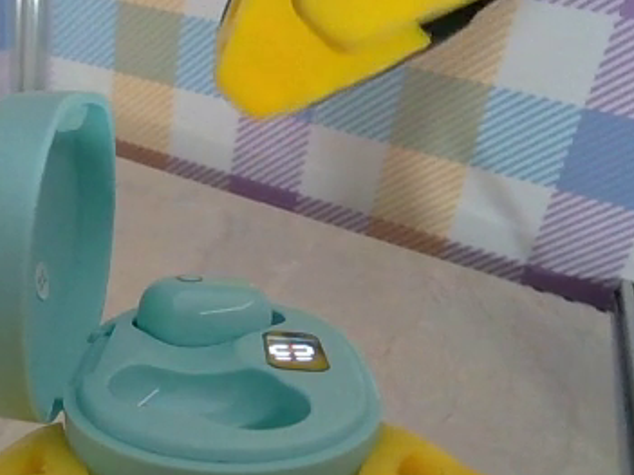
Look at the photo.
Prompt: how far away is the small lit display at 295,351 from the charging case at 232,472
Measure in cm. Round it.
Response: 3 centimetres

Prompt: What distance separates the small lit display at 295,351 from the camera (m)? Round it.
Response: 0.10 metres

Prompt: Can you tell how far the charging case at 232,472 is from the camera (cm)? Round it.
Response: 7 centimetres

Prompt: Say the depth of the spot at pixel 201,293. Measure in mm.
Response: 105 millimetres

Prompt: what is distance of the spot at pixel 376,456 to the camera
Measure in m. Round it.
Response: 0.08 metres

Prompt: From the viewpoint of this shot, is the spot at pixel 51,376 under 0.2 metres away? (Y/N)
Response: Y

